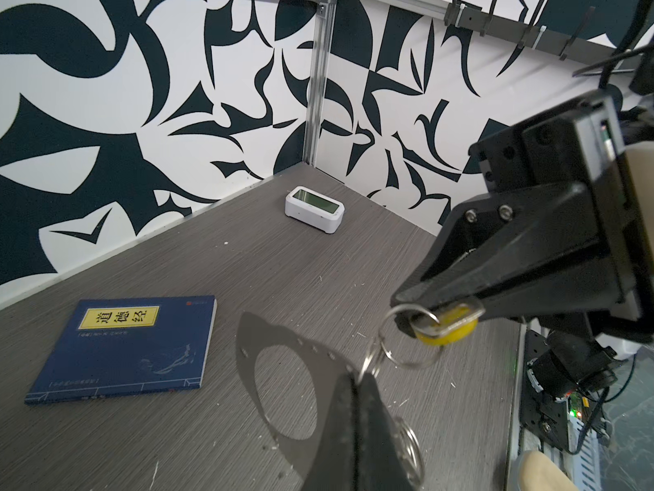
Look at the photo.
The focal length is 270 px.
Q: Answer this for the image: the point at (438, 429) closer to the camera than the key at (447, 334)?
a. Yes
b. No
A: b
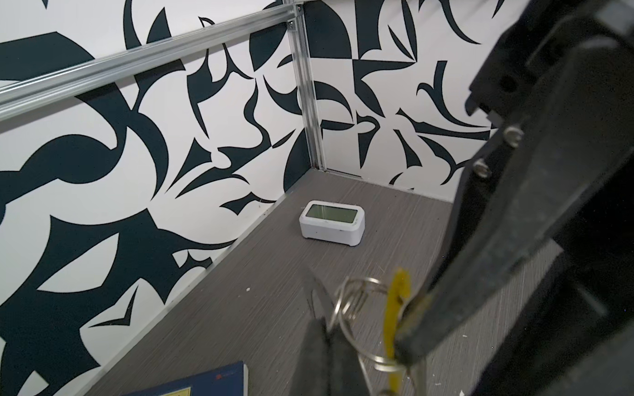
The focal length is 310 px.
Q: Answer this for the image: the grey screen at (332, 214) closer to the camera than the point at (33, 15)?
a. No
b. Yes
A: a
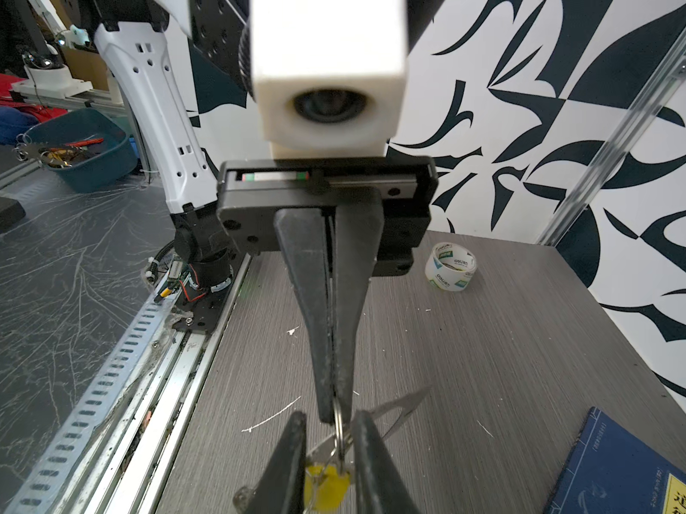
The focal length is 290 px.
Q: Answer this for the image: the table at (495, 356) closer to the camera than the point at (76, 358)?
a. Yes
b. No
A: b
